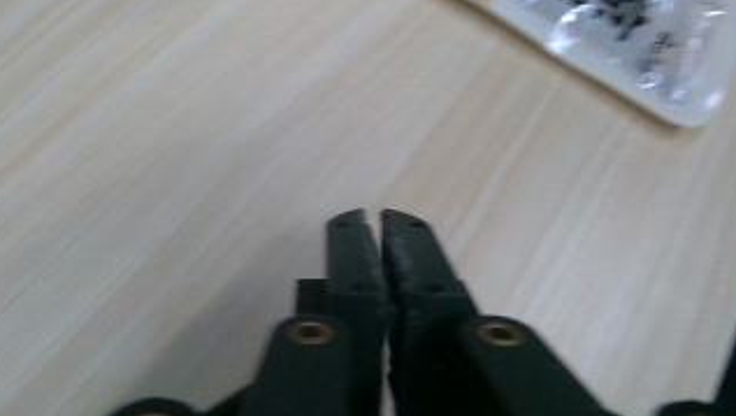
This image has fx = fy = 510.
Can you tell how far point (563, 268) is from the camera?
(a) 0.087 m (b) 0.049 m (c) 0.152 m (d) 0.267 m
(c) 0.152 m
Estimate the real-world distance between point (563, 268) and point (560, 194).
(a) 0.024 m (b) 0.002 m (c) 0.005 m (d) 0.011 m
(a) 0.024 m
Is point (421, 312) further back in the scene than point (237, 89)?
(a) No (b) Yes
(a) No
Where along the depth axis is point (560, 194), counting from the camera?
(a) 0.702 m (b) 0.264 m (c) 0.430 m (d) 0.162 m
(d) 0.162 m
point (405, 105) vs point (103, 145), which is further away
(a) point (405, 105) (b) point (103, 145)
(a) point (405, 105)
